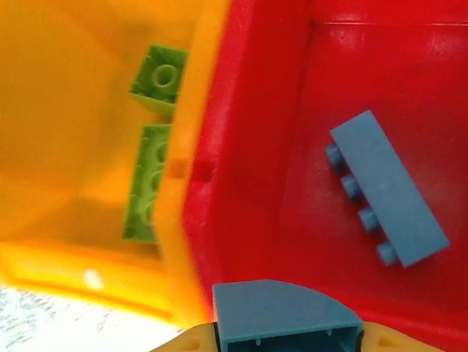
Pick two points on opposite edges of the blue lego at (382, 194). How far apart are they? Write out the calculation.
True span ≈ 6.3 cm
Opposite edges: (341, 125), (421, 260)
Span in pixels = sqrt((421 - 341)^2 + (260 - 125)^2) = 157 px
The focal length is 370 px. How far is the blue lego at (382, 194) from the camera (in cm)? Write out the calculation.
Depth = focal length * true span / span in pixels = 370 * 6.3 / 157 = 14.8 cm
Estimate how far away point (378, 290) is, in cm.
16.6
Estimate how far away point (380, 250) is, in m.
0.145
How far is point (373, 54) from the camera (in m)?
0.193
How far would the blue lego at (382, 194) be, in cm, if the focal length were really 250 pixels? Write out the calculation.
Depth = focal length * true span / span in pixels = 250 * 6.3 / 157 = 10.0 cm
